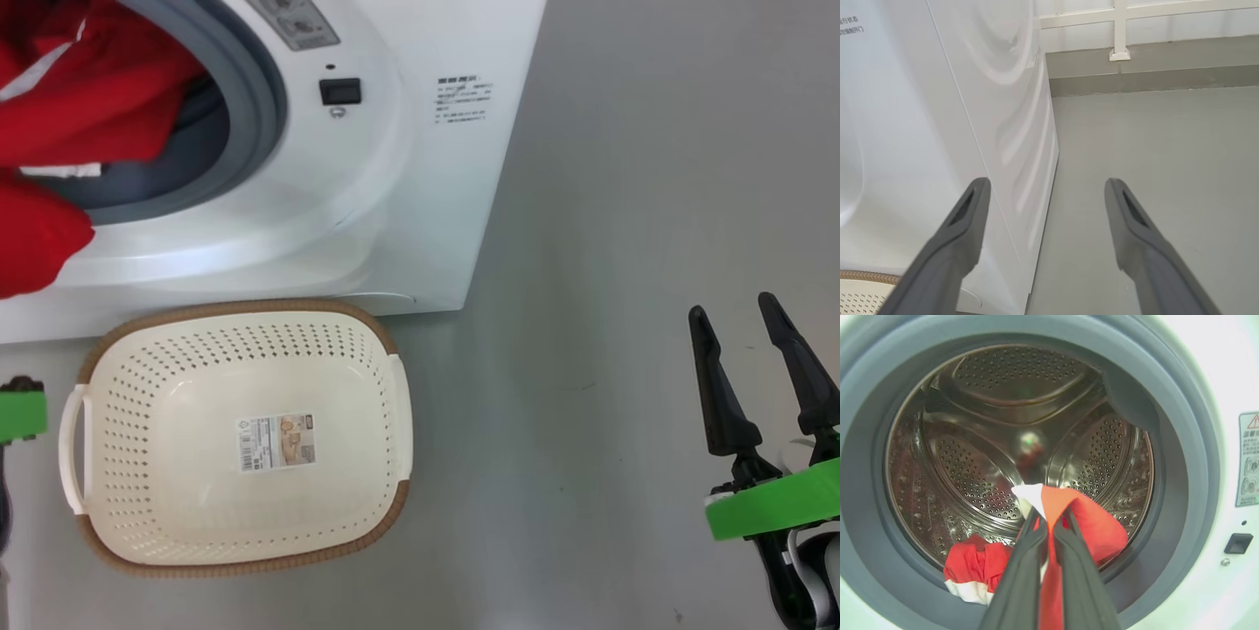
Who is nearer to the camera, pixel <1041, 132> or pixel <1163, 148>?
pixel <1041, 132>

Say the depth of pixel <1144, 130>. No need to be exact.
32 in

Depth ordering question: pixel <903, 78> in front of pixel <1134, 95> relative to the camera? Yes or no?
yes

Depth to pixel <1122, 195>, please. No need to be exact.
4 in

